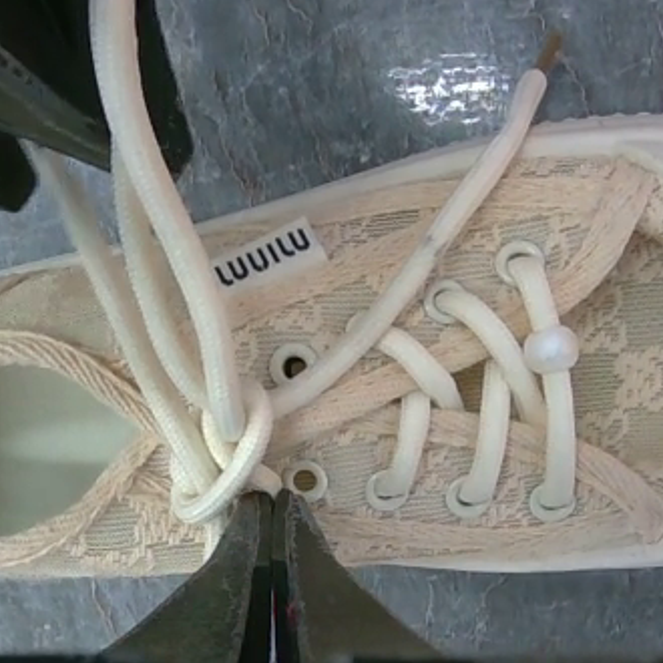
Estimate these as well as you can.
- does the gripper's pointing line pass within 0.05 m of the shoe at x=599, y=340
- no
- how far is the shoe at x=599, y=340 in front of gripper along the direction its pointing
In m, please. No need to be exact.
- about 0.03 m
